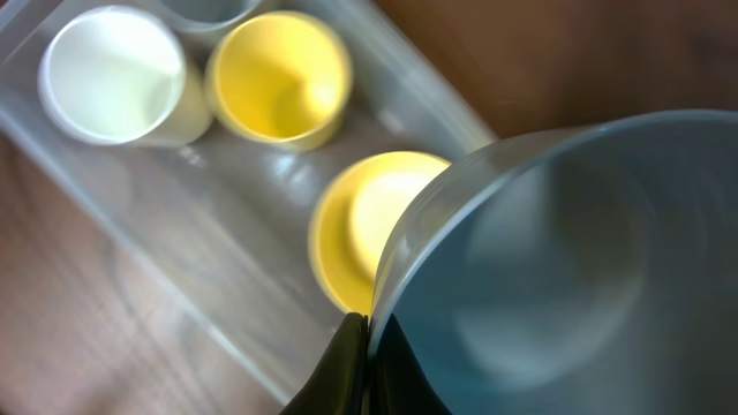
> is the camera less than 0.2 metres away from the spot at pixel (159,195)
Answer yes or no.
No.
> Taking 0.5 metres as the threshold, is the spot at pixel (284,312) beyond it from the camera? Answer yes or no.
No.
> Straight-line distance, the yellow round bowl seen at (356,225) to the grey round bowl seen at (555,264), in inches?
They're about 7.6 inches apart.
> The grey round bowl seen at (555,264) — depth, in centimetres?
That's 12.4 centimetres.
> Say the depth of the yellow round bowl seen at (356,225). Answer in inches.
About 12.0 inches.
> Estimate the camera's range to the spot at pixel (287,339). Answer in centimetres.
30.8 centimetres.
